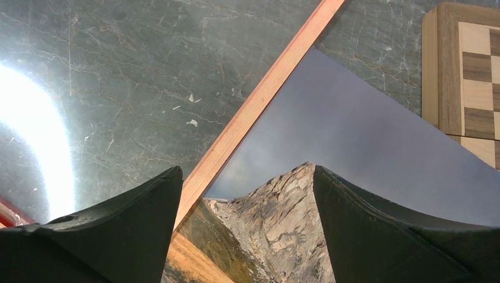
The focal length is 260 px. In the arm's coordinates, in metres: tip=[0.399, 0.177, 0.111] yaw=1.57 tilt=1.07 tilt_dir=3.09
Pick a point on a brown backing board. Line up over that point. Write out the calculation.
Brown backing board: at (198, 180)
Going straight down, the gripper lands at: (239, 178)
Gap right in the picture ≈ -0.036 m
Gap up in the picture ≈ -0.002 m
Picture right, in the arm's axes = (cos(yaw), sin(yaw)) = (cos(1.57), sin(1.57)) = (0.001, 1.000)
Picture up, in the arm's axes = (-sin(yaw), cos(yaw)) = (-1.000, 0.001)
Move = gap right * picture right + gap up * picture up = -0.036 * (0.001, 1.000) + (-0.002) * (-1.000, 0.001) = (0.002, -0.036) m
Target = tip + move = (0.399, 0.177) + (0.002, -0.036) = (0.401, 0.141) m
Distance to move = sqrt(0.002^2 + (-0.036)^2) = 0.036 m
Lined up before moving (within 0.02 m)? 0.036 >= 0.02, so no
